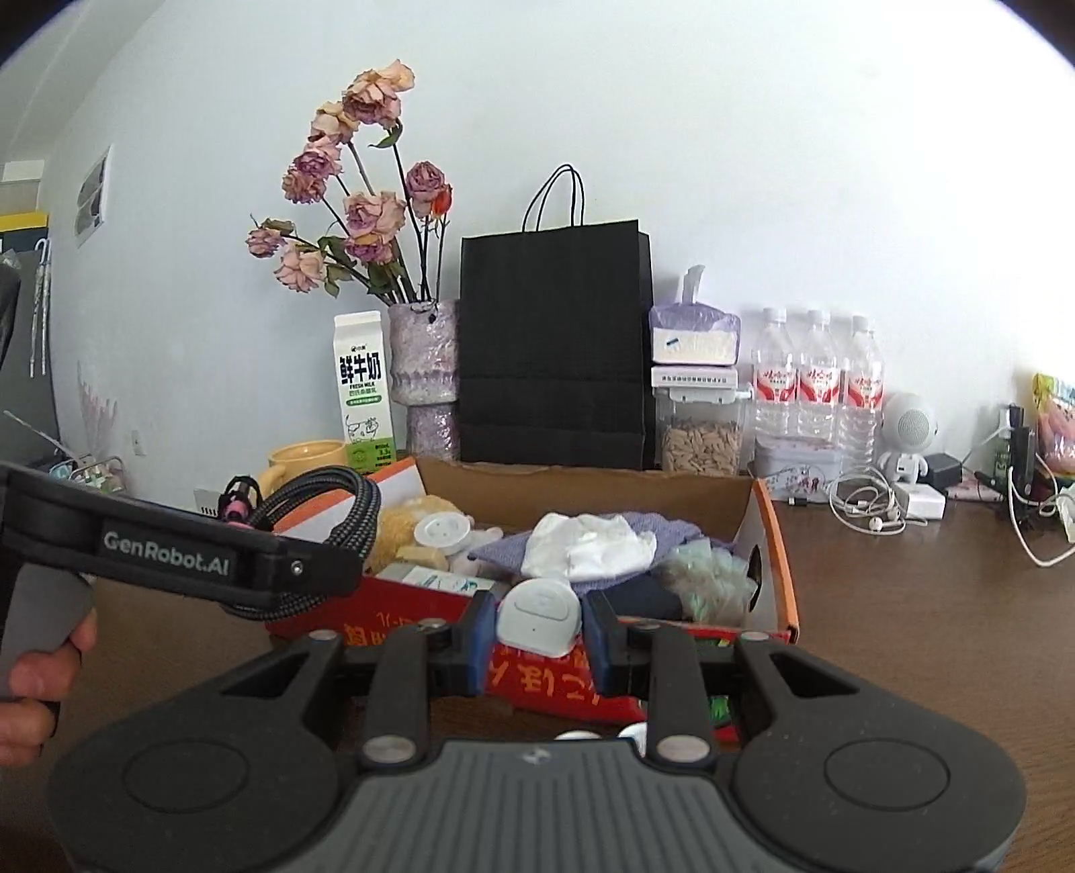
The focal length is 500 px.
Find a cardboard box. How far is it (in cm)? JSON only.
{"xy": [733, 510], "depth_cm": 39.9}
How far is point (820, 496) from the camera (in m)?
0.52
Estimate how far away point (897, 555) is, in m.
0.38
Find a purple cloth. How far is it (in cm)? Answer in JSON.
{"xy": [505, 553], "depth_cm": 30.5}
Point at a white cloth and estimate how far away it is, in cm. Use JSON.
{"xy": [588, 546], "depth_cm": 26.8}
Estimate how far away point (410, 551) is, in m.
0.33
